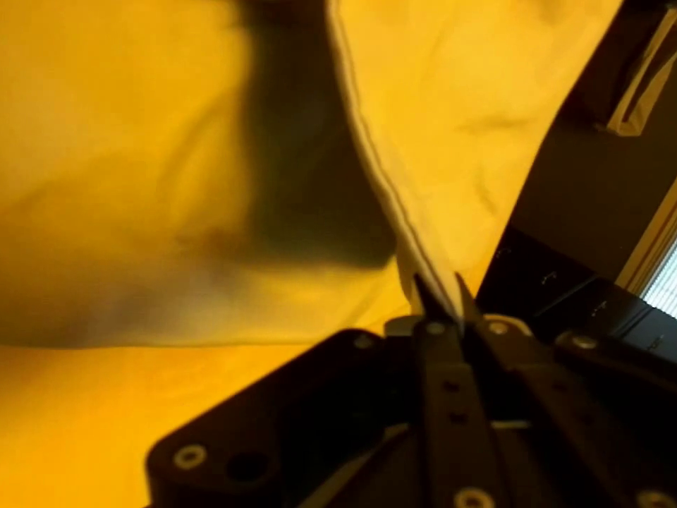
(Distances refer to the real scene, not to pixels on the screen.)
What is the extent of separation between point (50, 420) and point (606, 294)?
89.60 inches

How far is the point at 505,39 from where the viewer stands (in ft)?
0.700

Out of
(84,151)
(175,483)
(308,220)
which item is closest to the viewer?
(175,483)

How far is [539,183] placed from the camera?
8.705 ft

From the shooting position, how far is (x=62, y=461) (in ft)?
0.668

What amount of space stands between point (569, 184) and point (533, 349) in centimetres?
270.9

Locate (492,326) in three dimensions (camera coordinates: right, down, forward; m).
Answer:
(0.038, 0.018, 0.129)

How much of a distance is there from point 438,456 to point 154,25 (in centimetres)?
12.7

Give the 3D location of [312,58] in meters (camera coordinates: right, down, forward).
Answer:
(-0.009, -0.067, 0.179)

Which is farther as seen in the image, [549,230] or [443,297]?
[549,230]

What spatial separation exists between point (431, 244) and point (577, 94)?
2.373 metres

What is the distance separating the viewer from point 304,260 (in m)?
0.227

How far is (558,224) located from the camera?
2.683 metres

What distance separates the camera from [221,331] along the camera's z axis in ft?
0.717

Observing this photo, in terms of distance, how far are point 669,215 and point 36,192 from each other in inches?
107.82

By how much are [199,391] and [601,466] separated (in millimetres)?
198

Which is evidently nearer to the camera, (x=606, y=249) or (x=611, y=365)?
(x=611, y=365)

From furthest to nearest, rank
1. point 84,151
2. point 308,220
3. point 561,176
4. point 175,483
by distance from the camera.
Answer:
point 561,176 > point 308,220 > point 84,151 > point 175,483

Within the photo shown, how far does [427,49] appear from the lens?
20.0 centimetres

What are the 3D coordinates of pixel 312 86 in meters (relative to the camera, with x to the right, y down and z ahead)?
(-0.009, -0.060, 0.185)

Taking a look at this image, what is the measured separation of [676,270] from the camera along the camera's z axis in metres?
2.433

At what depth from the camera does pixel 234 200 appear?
0.187 m

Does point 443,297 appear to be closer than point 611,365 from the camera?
No
